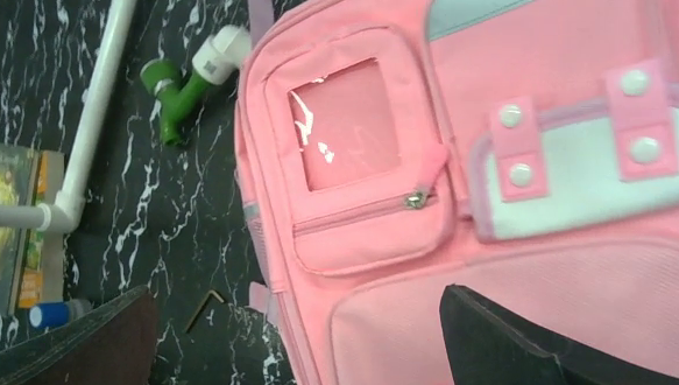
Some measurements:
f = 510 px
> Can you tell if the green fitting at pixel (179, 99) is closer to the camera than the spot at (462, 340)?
no
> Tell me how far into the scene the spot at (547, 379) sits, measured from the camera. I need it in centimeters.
The spot at (547, 379) sits about 8.4 cm away.
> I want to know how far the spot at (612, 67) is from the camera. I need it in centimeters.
The depth is 26.4 cm.
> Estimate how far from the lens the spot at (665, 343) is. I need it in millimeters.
246 mm, roughly.
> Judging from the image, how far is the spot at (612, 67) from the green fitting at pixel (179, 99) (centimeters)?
39.3 cm or so.
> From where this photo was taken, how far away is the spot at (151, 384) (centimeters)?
I'd estimate 52.8 cm.
